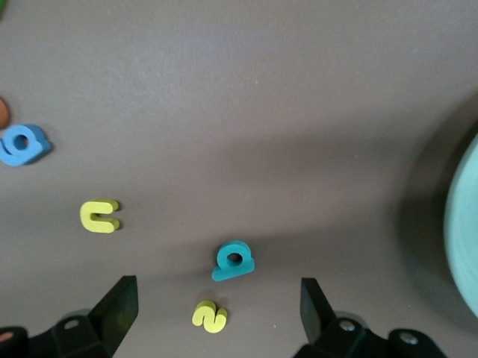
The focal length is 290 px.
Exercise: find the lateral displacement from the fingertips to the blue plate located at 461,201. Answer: 5.5 in to the right
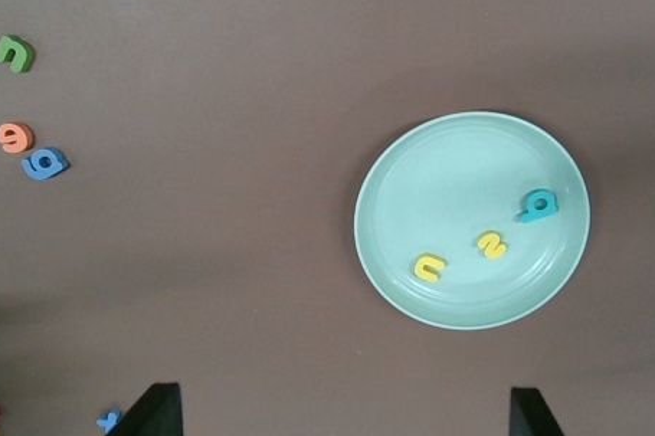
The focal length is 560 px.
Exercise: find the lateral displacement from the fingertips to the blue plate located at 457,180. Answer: 2.9 in to the right
